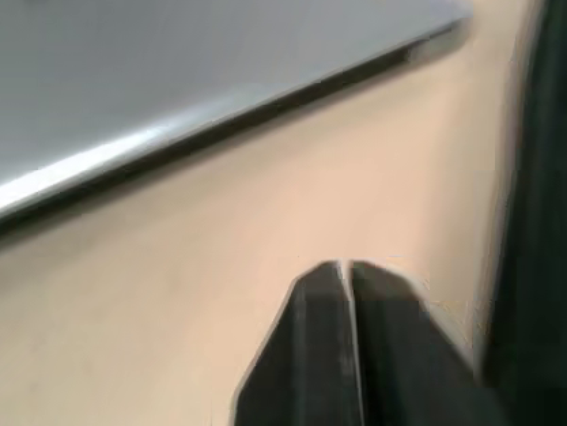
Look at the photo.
ok so the spot at (29, 407) and the spot at (378, 331), which one is further away from the camera in this shot

The spot at (29, 407)

Between the spot at (335, 354) and the spot at (143, 268), what's closest to the camera?

The spot at (335, 354)

Please determine how far apart the spot at (468, 286) and the spot at (335, 354) are. Measure in centimetres.

12.7cm

